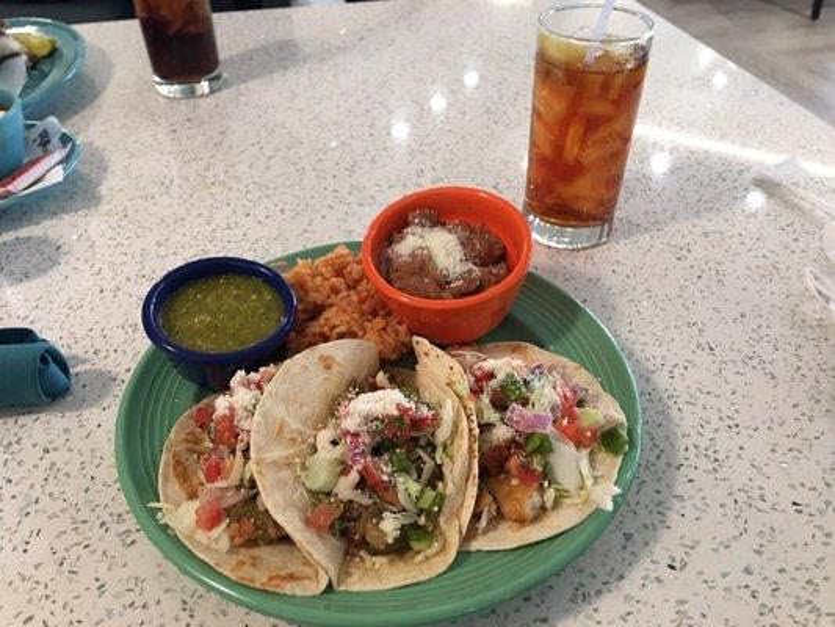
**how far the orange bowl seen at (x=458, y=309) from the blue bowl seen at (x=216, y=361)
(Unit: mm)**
Best guess: 132 mm.

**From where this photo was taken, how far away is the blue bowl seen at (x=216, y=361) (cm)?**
That's 58.1 cm.

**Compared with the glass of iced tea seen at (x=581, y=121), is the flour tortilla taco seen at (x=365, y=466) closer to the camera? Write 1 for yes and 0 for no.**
1

